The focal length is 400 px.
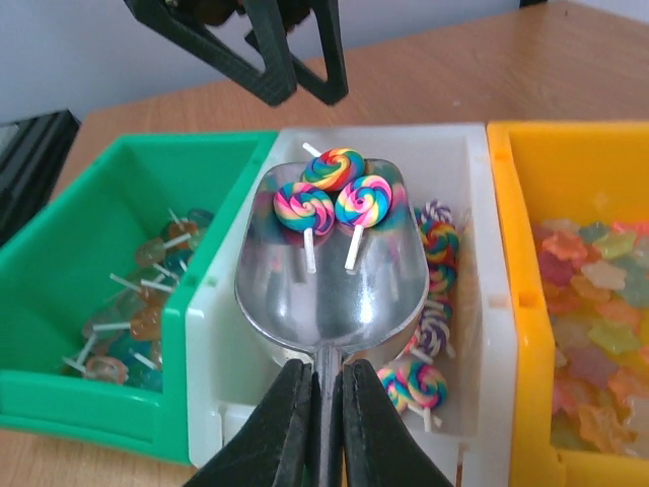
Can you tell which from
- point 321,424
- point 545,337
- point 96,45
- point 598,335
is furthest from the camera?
point 96,45

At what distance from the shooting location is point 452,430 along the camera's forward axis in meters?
0.181

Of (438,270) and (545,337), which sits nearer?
(545,337)

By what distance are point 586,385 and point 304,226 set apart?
0.148 metres

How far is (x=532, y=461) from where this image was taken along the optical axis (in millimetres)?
127

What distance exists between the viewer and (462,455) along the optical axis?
0.135 meters

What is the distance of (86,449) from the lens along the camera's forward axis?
0.202m

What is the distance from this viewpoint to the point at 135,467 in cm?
19.2

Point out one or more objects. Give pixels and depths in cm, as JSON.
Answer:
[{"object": "white bin", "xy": [487, 304], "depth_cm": 13.9}, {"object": "silver scoop", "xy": [326, 275], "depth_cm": 14.1}]

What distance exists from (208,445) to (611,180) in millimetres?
239

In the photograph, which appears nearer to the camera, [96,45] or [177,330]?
[177,330]

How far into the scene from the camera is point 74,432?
6.87 inches

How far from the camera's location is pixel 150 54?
1.787 feet

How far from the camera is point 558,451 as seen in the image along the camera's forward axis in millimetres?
130

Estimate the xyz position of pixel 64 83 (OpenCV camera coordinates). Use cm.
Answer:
(-36.3, -22.1, 54.6)

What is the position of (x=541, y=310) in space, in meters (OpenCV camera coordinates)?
(0.072, 0.023, 0.131)

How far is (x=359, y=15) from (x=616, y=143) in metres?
0.479

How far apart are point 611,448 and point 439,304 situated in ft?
0.306
